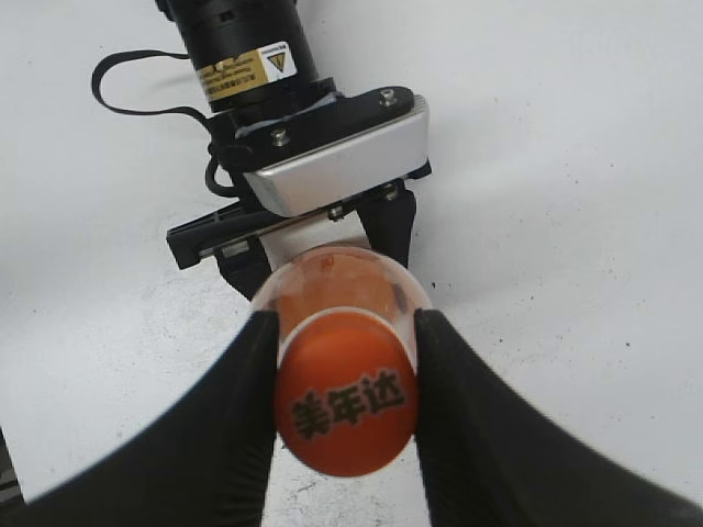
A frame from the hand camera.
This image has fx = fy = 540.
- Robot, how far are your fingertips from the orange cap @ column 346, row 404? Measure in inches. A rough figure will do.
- 1 inch
